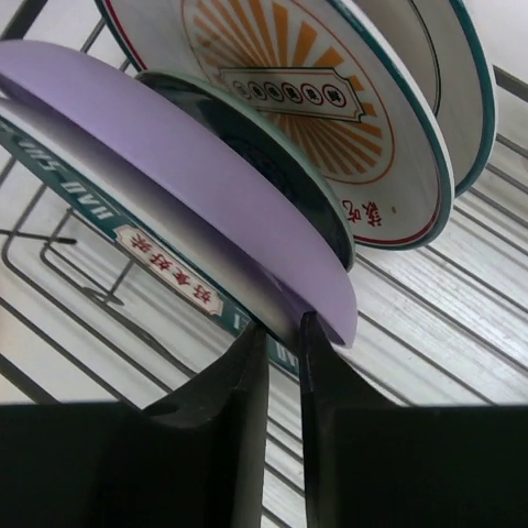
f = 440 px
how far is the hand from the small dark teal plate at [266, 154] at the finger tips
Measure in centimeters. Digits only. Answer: 8.3
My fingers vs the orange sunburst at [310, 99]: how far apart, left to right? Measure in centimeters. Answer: 1.0 right
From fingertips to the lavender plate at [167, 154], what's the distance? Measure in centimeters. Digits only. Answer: 6.6
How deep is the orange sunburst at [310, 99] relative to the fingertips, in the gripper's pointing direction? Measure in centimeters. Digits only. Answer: 9.9
